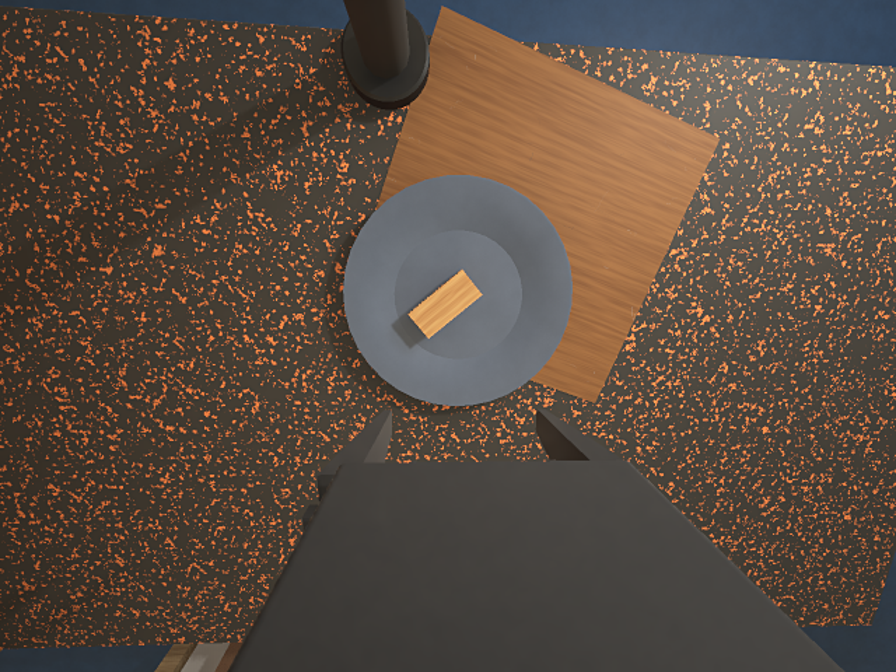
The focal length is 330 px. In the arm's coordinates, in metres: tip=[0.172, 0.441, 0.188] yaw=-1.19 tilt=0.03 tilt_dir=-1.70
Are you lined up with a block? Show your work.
Block: at (444, 304)
Going straight down, the gripper lands at: (443, 326)
Error right in the image ≈ 0.001 m
Error up in the image ≈ 0.029 m
Image right, in the arm's axes = (cos(yaw), sin(yaw)) = (cos(-1.19), sin(-1.19)) = (0.372, -0.928)
Image up, in the arm's axes = (-sin(yaw), cos(yaw)) = (0.928, 0.372)
Move = error right × image right + error up × image up = 0.001 × (0.372, -0.928) + 0.029 × (0.928, 0.372) = (0.027, 0.010) m
Target = tip + move = (0.172, 0.441) + (0.027, 0.010) = (0.199, 0.451) m
Length of the move = √(0.027² + 0.010²) = 0.029 m
Lined up (within 0.02 m)? 0.029 ≥ 0.02, so no
